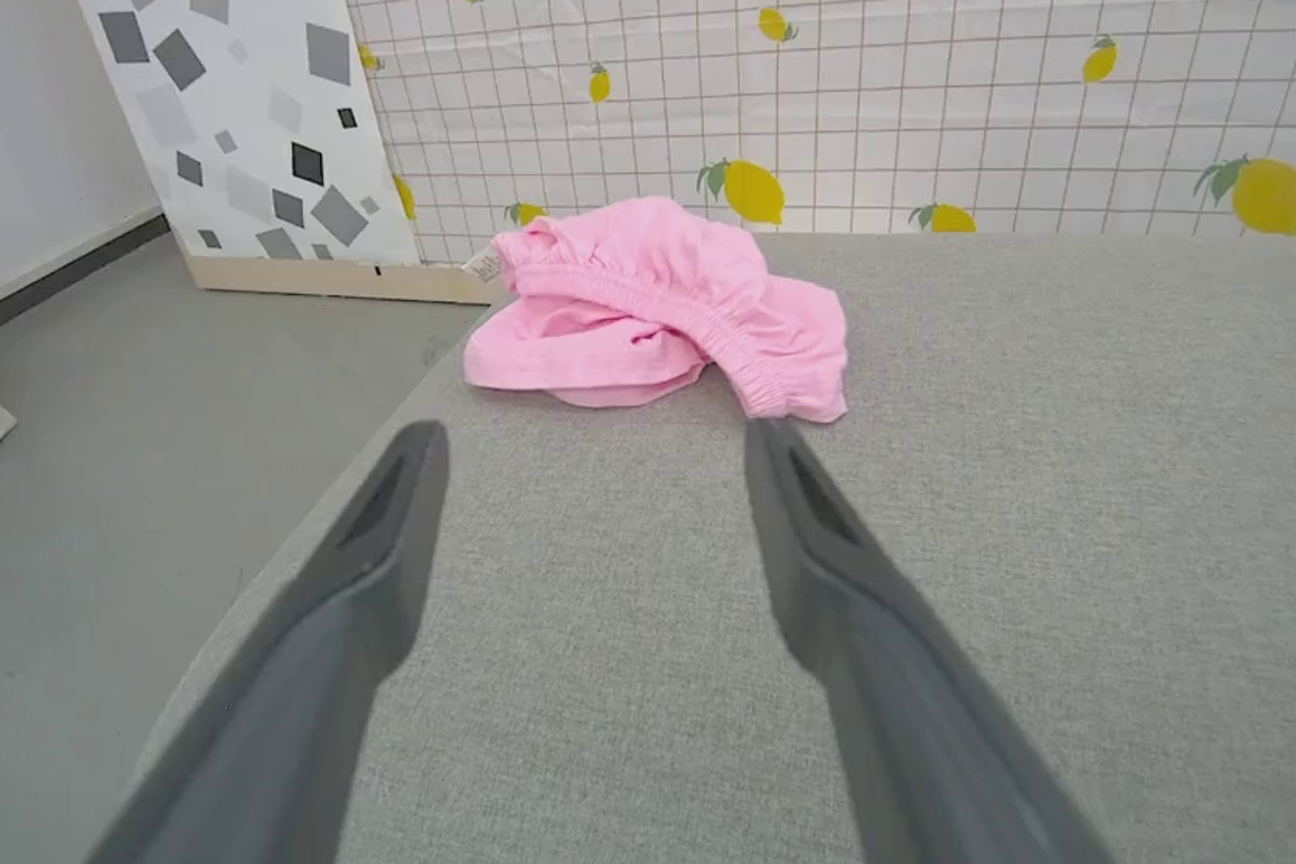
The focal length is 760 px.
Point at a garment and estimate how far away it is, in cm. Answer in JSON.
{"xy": [661, 311], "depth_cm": 40.5}
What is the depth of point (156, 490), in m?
1.084
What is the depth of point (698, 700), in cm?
26.6
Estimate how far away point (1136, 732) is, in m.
0.229
